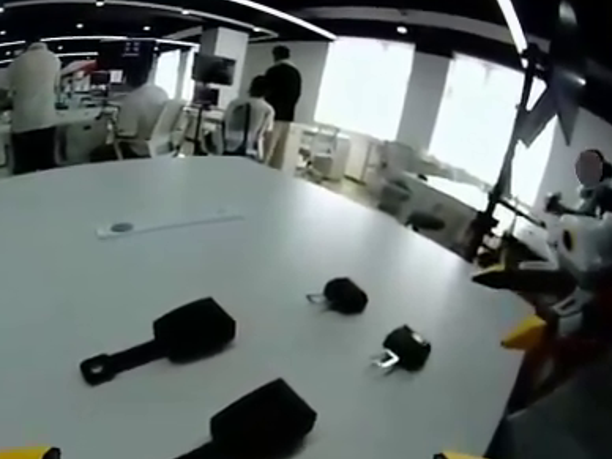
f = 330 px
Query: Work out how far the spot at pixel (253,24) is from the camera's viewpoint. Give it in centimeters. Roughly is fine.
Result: Roughly 525 centimeters.
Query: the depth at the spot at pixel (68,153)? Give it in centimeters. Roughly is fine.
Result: Roughly 241 centimeters.
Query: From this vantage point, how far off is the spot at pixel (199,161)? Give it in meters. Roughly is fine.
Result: Roughly 1.11 meters.
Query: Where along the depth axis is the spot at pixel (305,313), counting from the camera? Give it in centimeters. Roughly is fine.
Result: Roughly 40 centimeters.
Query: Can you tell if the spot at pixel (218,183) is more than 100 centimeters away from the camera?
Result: No.
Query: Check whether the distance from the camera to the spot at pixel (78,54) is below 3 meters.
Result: No.
